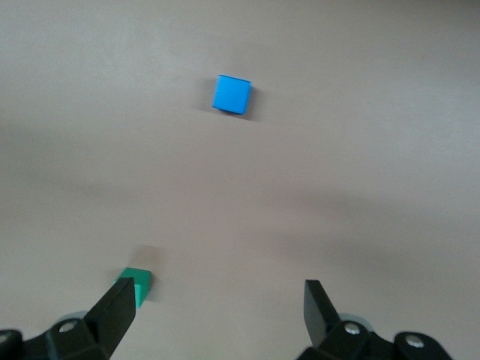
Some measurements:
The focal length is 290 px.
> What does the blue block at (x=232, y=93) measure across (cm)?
The blue block at (x=232, y=93): about 5.0 cm.
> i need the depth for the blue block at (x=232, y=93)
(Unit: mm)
The blue block at (x=232, y=93) sits about 433 mm away.
